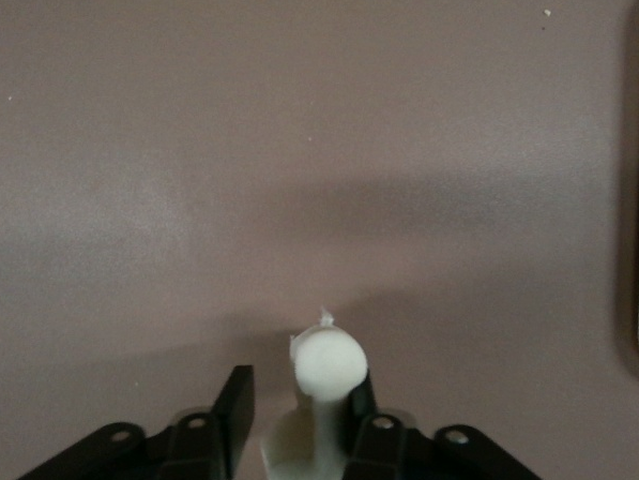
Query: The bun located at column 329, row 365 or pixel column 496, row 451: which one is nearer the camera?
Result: pixel column 496, row 451
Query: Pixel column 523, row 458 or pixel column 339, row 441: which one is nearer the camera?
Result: pixel column 339, row 441
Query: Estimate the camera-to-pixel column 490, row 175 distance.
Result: 8.3 inches
